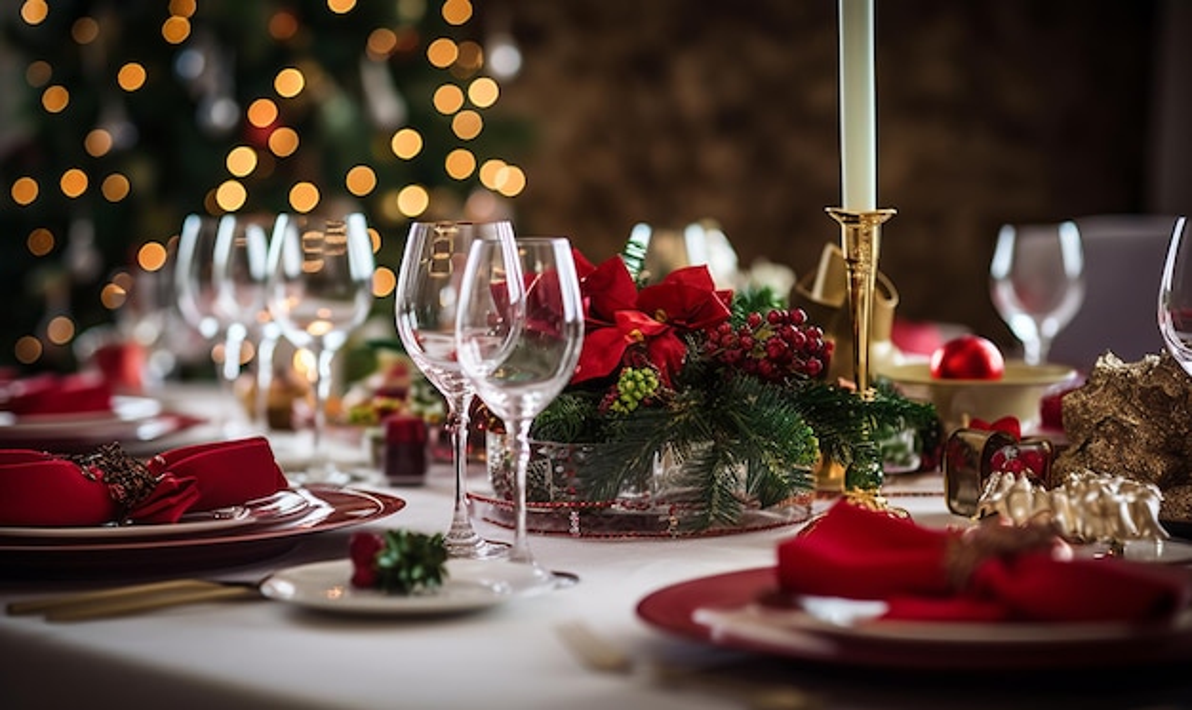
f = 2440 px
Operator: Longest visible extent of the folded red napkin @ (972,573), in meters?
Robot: 0.23 m
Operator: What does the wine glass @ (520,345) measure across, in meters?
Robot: 0.08 m
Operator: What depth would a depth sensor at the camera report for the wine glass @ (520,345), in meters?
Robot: 1.55 m
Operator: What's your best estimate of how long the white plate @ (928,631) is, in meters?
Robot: 0.24 m
